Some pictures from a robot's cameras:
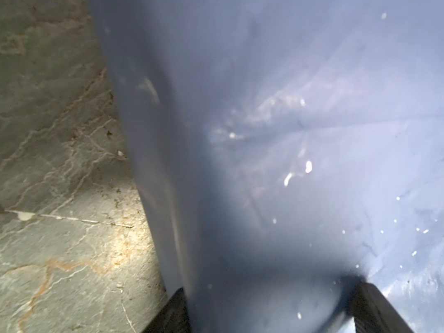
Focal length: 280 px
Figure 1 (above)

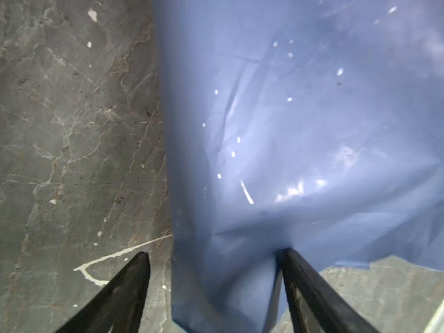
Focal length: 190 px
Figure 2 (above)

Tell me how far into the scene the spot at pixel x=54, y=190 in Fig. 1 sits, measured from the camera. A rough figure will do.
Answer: 12 centimeters.
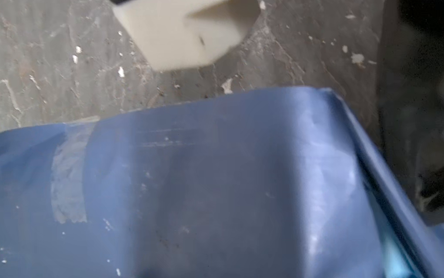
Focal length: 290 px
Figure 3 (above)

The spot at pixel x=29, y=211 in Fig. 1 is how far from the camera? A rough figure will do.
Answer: 12 centimeters.
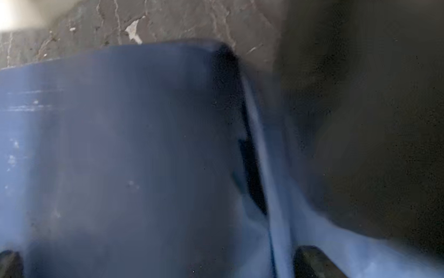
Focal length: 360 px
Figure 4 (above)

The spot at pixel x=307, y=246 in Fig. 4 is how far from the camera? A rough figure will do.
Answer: 11 centimeters.
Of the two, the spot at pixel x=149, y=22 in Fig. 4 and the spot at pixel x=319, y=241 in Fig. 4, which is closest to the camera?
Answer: The spot at pixel x=319, y=241 in Fig. 4.
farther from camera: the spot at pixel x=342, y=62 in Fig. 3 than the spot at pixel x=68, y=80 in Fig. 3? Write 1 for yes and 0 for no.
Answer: 0
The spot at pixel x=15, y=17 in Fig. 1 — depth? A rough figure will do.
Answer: 9 centimeters.
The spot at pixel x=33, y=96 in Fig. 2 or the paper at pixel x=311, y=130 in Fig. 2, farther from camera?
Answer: The spot at pixel x=33, y=96 in Fig. 2.
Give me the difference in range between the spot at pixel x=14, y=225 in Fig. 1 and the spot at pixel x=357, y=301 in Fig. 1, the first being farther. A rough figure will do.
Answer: 3 centimeters.
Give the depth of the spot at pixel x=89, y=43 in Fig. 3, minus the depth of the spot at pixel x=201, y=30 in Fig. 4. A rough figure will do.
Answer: 10 centimeters.
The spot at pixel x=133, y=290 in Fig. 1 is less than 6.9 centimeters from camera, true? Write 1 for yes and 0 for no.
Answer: 0
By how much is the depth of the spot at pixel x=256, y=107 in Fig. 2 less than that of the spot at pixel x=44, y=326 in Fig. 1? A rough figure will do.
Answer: 8 centimeters.
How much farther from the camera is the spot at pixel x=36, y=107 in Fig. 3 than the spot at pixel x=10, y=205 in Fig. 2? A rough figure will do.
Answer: 17 centimeters.
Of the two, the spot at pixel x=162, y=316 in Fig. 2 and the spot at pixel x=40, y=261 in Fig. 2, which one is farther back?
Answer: The spot at pixel x=162, y=316 in Fig. 2.
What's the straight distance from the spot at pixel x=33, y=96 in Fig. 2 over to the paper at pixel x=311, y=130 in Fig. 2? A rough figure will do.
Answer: 15 centimeters.
